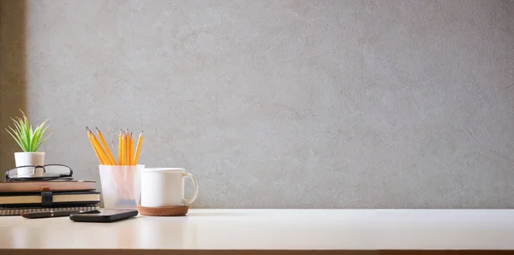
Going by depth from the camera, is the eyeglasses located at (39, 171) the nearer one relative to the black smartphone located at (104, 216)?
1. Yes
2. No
2
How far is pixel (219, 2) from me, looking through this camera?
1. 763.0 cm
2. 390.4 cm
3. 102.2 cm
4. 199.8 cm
4
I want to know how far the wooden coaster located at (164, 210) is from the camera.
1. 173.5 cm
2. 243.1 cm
1
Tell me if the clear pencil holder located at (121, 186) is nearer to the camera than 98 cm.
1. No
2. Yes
1
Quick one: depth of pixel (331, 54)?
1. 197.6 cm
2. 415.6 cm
1
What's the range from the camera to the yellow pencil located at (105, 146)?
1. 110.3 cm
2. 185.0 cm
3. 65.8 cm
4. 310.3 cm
2
